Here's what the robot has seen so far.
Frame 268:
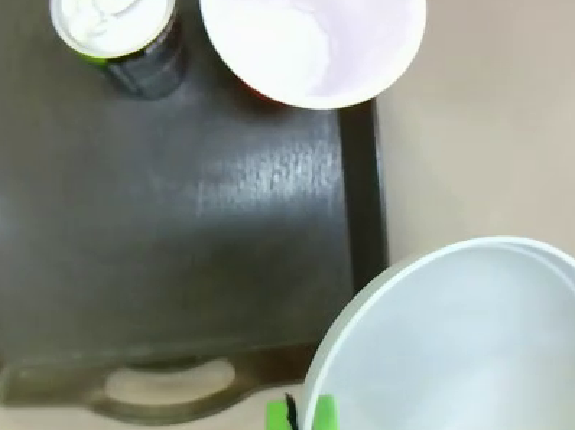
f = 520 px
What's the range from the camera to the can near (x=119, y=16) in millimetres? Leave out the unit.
184

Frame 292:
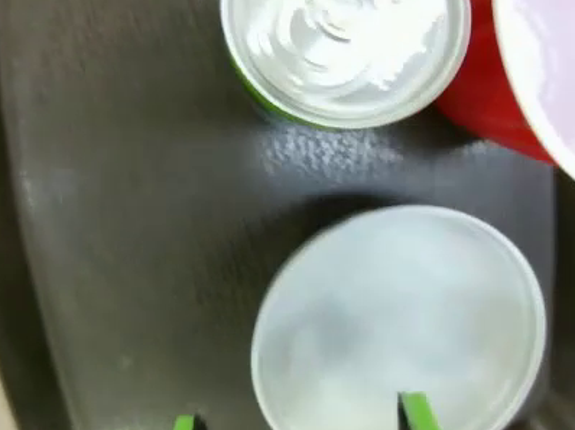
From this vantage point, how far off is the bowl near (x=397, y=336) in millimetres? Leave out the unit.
213

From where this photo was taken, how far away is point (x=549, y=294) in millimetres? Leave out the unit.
243

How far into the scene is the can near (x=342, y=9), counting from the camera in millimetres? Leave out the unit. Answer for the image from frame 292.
127

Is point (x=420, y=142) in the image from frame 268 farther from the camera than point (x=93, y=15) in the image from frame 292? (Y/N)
Y.

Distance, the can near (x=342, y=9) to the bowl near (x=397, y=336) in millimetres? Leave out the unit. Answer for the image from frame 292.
139

